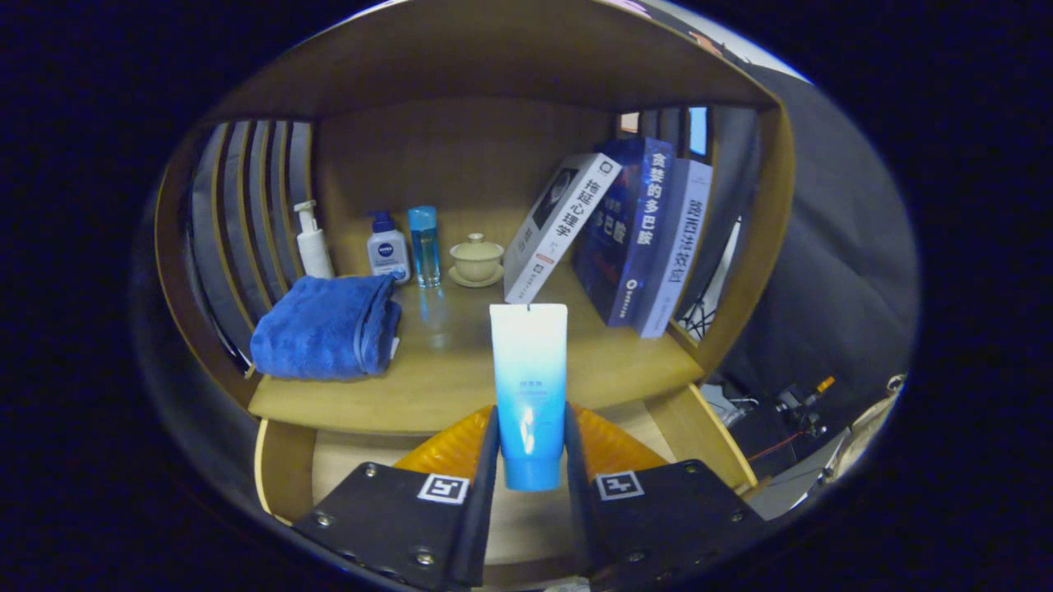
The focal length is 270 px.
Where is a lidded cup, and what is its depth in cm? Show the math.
Position in the image: (476, 258)
Opposite edges: (450, 258), (502, 261)
Size in the image = √((502 - 450)² + (261 - 258)²) = 52 px
Actual size ≈ 7.7 cm
Distance from the camera = focal length · actual size / size in the image = 270 · 7.7 / 52 = 40.0 cm
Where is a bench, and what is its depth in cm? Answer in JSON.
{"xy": [461, 363], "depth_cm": 27.1}
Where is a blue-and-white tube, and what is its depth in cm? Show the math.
Position in the image: (529, 386)
Opposite edges: (496, 397), (566, 397)
Size in the image = 566 - 496 = 70 px
Actual size ≈ 3.6 cm
Distance from the camera = focal length · actual size / size in the image = 270 · 3.6 / 70 = 13.9 cm
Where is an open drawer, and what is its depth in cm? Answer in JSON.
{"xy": [346, 464], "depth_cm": 22.4}
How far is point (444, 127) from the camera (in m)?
0.33
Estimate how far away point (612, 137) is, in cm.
39.5
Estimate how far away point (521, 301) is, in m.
0.36
